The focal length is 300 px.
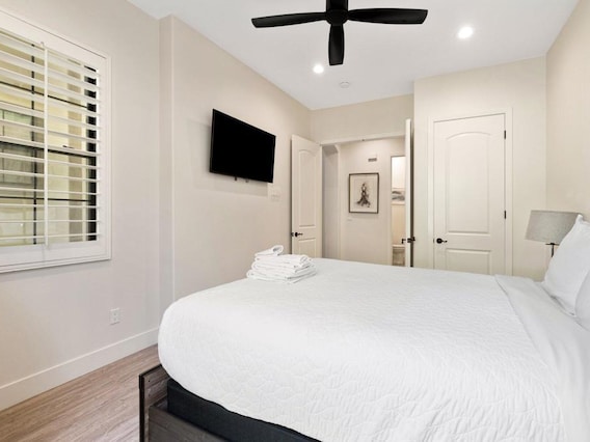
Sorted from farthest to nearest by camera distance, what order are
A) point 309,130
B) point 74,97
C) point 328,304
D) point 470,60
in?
point 309,130, point 470,60, point 74,97, point 328,304

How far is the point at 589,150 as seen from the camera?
1.99 m

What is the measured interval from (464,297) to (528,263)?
2226mm

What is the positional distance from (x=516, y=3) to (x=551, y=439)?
2.94 m

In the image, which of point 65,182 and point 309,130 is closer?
point 65,182

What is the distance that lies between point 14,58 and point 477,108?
3946 mm

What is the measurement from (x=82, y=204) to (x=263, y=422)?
1.98 meters

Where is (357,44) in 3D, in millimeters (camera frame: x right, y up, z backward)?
(613, 1711, -2831)

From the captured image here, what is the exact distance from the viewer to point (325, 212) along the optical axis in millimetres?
5523

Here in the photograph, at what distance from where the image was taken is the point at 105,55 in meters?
2.29

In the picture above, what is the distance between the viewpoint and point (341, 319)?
1142 mm

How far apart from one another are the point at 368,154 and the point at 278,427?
4898 millimetres

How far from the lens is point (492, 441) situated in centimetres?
71

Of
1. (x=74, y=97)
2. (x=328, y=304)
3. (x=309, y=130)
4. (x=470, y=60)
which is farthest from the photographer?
(x=309, y=130)

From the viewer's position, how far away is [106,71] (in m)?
2.30

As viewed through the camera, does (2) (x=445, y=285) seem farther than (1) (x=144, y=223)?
No

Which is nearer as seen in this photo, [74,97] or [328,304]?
[328,304]

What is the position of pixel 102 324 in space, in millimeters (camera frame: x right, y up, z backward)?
(-1446, -779, -2293)

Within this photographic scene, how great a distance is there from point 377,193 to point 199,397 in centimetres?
453

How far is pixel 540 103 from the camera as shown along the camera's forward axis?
2.92 m

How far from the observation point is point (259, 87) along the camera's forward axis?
11.7 ft

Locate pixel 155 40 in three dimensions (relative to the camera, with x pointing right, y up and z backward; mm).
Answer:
(-1219, 1581, -2648)

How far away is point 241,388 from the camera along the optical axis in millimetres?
1093
